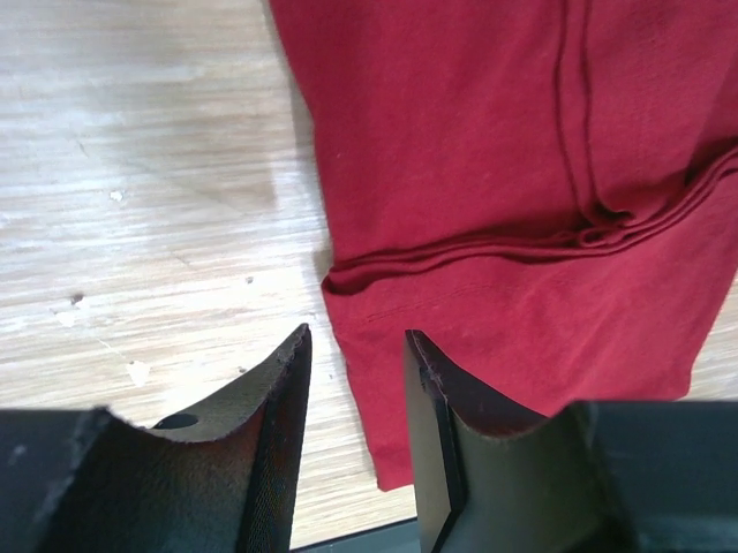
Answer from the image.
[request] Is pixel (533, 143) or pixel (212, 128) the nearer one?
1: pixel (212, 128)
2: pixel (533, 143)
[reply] 1
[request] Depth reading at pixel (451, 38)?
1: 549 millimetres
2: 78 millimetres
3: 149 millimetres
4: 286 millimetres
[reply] 3
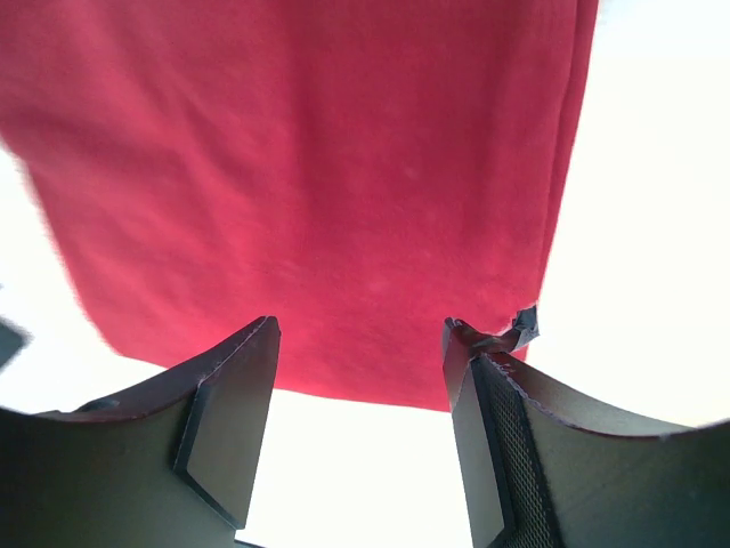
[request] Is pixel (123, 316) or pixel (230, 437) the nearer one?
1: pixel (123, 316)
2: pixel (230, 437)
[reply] 2
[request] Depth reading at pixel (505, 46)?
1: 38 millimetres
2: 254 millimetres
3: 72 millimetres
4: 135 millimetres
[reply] 4
